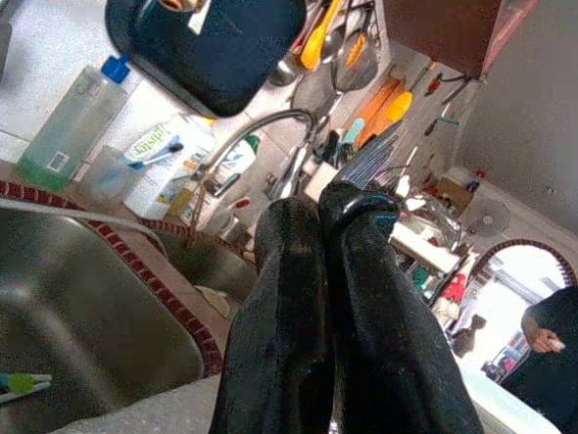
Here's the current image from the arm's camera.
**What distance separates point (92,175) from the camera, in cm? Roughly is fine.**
58 centimeters

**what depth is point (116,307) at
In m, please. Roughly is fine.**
0.52 meters

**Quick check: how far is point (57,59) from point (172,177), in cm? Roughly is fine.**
24 centimeters

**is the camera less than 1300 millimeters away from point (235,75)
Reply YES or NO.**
YES

